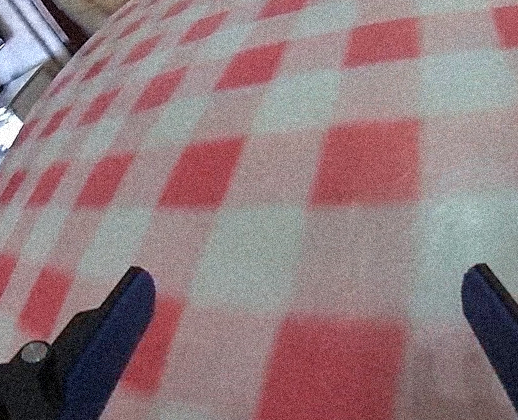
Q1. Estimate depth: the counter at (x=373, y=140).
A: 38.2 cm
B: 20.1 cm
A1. B

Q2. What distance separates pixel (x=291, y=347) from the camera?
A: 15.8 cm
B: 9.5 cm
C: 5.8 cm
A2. A

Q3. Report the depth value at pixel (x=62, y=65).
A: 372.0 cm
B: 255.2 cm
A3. B

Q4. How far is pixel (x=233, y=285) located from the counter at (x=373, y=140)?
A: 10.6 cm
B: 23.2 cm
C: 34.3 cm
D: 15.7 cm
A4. A

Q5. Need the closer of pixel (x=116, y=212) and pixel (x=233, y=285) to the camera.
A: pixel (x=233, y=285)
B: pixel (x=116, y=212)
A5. A

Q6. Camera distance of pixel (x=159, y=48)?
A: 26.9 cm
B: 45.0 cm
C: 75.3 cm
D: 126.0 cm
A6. B

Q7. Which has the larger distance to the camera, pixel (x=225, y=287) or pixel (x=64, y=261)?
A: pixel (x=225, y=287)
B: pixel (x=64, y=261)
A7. B

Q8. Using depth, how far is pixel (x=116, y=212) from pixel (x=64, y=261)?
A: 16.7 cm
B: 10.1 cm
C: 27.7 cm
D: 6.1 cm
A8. D

